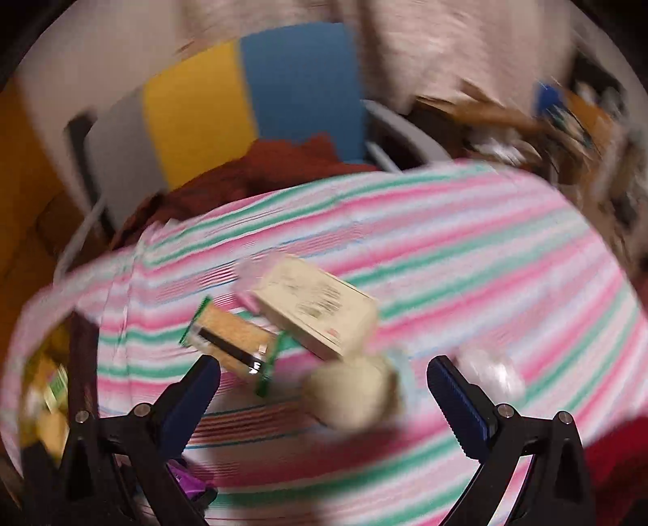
<question>Camera distance of pixel column 321, row 273?
A: 14.7cm B: 41.1cm C: 20.7cm D: 29.1cm</question>
<answer>C: 20.7cm</answer>
<question>Does the camera see pixel column 409, row 148 from a shorter distance than pixel column 331, row 468?
A: Yes B: No</question>
<answer>B: No</answer>
<question>which one closer to camera, pixel column 423, row 91 or pixel column 486, row 272?
A: pixel column 423, row 91 B: pixel column 486, row 272</question>
<answer>B: pixel column 486, row 272</answer>
<question>What's the camera's distance to pixel column 316, row 410?
A: 29.2cm B: 15.2cm</question>
<answer>B: 15.2cm</answer>
<question>What is the distance between the camera and pixel column 412, row 184?
A: 33.3cm B: 20.7cm</question>
<answer>A: 33.3cm</answer>
<question>Estimate the true distance between pixel column 412, row 184 and pixel column 409, row 148.
A: 24.1cm B: 45.5cm</question>
<answer>A: 24.1cm</answer>
